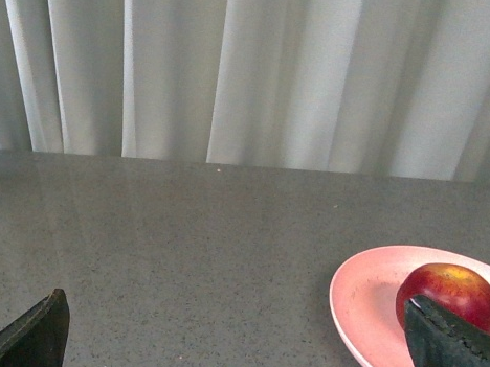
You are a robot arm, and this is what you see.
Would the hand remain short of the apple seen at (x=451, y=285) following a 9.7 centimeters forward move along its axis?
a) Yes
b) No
a) Yes

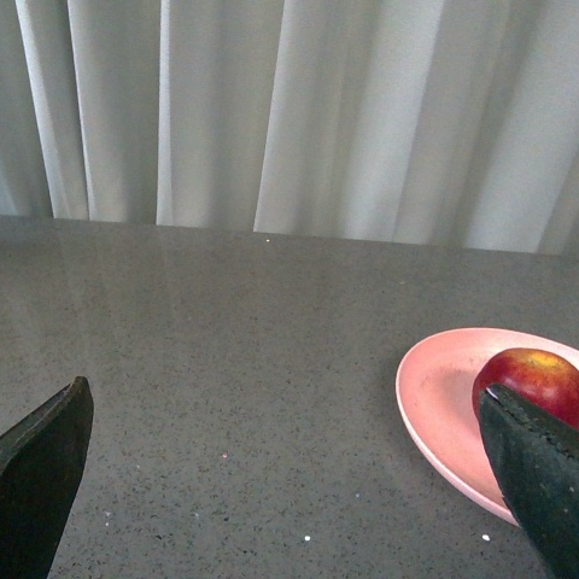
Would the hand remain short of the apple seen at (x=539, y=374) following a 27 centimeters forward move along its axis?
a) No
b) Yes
a) No

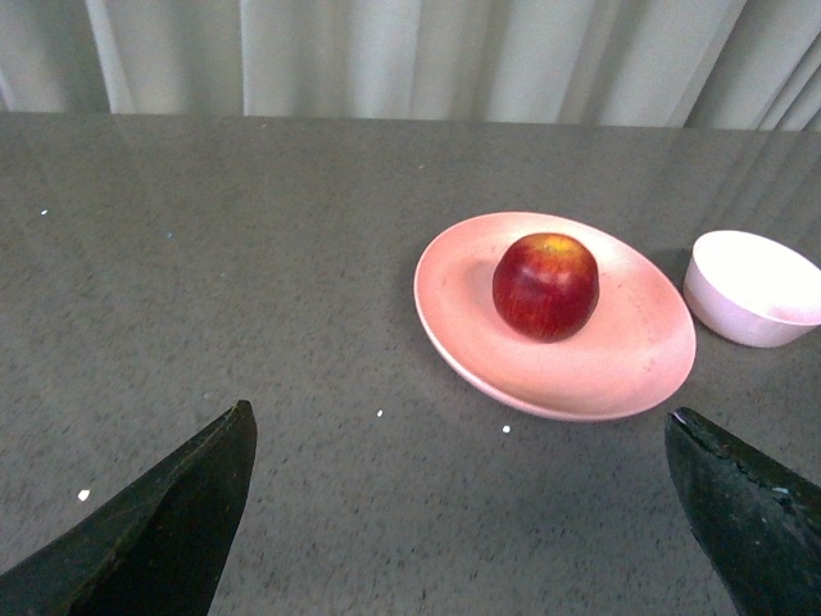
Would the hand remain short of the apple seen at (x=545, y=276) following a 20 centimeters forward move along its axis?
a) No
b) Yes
b) Yes

